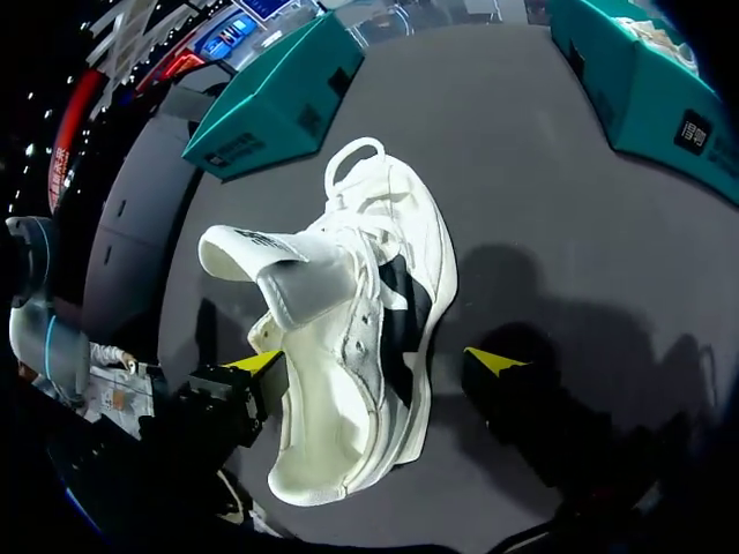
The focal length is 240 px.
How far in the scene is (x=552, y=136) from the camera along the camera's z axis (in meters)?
0.180

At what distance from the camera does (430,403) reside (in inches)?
7.05

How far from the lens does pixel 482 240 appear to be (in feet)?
0.652

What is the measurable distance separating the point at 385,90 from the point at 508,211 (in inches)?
11.17

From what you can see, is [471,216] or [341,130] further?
[341,130]

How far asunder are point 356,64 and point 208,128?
385 mm

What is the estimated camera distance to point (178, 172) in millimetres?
1673

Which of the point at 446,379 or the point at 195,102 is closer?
the point at 446,379

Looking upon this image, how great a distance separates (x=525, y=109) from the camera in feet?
0.657

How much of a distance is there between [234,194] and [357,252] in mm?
468

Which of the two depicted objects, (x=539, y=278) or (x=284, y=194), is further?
(x=284, y=194)

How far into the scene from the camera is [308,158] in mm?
352

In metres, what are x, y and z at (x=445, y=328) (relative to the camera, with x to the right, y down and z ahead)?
(0.062, 0.052, 0.196)

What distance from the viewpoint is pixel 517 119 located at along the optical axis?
0.204 metres

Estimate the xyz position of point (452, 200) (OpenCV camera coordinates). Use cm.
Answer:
(7.8, -6.4, 22.2)

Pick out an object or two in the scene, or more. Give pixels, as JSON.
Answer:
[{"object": "shoe", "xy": [377, 277]}]

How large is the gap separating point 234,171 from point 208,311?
307 mm

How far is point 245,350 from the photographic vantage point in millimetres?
314
